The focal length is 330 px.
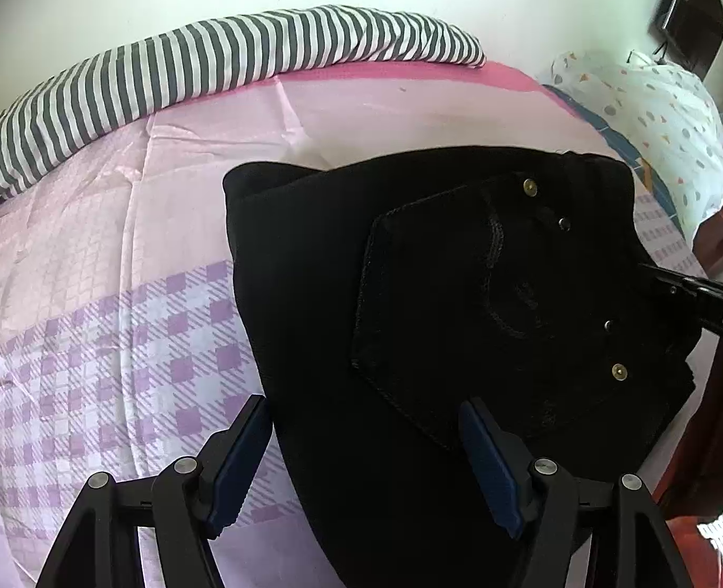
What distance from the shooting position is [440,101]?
31.4cm

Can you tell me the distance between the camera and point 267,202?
0.433 ft

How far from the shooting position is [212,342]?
146 millimetres

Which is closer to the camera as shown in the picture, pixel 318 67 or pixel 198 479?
pixel 198 479

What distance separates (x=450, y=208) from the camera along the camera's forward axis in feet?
0.449

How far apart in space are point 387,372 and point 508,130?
319mm

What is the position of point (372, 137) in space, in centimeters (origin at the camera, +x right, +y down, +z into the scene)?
(0.9, -13.1, 24.9)

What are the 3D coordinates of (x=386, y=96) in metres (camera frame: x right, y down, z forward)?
(0.026, -0.211, 0.301)

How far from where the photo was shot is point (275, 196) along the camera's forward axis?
0.435 ft

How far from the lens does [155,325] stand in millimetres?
146

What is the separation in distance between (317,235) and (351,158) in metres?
0.129

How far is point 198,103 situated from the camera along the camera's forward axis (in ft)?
0.898

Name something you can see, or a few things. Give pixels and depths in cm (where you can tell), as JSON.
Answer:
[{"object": "striped blanket", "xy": [204, 63], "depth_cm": 24.5}, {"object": "dotted quilt", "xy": [668, 116]}, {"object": "bed", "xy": [99, 285], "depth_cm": 15.2}]

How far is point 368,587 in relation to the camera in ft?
0.267

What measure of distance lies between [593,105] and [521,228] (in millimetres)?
742

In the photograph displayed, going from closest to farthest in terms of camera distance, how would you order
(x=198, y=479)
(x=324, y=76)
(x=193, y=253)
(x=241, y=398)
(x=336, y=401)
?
1. (x=198, y=479)
2. (x=336, y=401)
3. (x=241, y=398)
4. (x=193, y=253)
5. (x=324, y=76)

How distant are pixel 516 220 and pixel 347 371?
10.8cm

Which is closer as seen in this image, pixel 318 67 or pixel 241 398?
pixel 241 398
